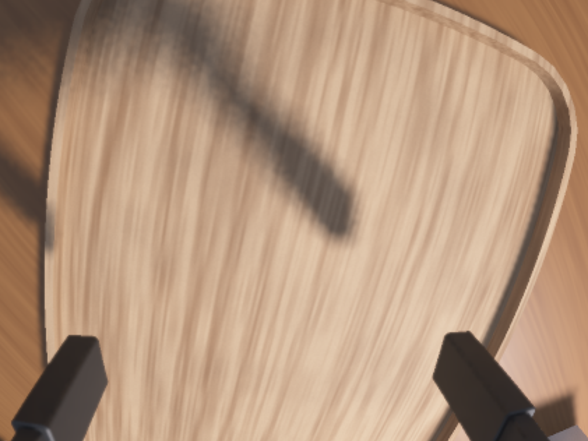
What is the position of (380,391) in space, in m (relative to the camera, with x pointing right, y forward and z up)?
(0.044, 0.174, -0.083)

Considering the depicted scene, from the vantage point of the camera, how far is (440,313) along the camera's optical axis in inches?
6.54

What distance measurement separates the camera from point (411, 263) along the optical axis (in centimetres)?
15.9

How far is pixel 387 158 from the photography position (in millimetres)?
148

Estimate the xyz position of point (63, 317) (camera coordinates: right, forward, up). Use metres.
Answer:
(-0.106, 0.150, -0.043)

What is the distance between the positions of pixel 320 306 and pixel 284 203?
0.047 m

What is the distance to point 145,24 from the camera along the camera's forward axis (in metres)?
0.127

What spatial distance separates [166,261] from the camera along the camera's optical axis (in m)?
0.149

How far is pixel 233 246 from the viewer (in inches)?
5.92

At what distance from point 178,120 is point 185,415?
5.44 inches

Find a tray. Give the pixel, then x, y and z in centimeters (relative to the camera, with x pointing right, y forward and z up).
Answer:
(287, 233), at (-0.3, 15.1, -0.5)

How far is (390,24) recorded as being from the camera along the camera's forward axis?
136mm

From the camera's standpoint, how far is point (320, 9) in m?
0.133
